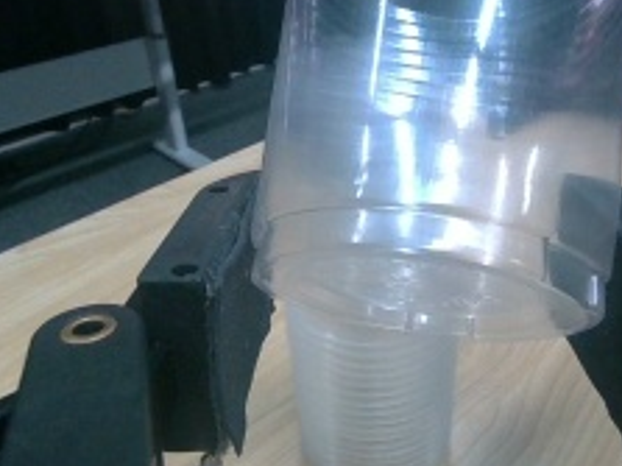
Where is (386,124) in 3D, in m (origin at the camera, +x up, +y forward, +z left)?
(0.013, 0.069, -0.009)

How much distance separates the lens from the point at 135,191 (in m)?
1.801

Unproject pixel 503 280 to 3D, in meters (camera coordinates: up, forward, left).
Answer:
(-0.005, 0.066, -0.021)

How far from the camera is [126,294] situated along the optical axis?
40.4 centimetres

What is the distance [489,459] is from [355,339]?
0.110 metres

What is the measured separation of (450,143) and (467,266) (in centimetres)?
1.4

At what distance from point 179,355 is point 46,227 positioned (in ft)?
5.649

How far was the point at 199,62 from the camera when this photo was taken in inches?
95.50

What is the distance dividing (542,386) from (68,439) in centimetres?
29.5

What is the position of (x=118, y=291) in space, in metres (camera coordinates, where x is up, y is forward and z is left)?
(-0.038, 0.407, 0.124)

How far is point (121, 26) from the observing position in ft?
6.583

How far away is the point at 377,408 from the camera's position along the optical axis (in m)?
0.234

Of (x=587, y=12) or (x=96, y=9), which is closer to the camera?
(x=587, y=12)

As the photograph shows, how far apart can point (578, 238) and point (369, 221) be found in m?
0.025

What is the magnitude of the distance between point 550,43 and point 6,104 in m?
1.767

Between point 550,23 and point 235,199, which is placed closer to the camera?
point 550,23

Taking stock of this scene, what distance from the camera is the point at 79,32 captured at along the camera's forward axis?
192.2cm

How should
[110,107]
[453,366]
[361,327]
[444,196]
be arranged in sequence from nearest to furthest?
1. [444,196]
2. [361,327]
3. [453,366]
4. [110,107]

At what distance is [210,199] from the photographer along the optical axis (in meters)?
0.099

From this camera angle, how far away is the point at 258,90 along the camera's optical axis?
97.29 inches

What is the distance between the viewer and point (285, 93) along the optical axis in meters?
0.080

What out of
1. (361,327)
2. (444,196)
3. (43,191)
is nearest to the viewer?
(444,196)
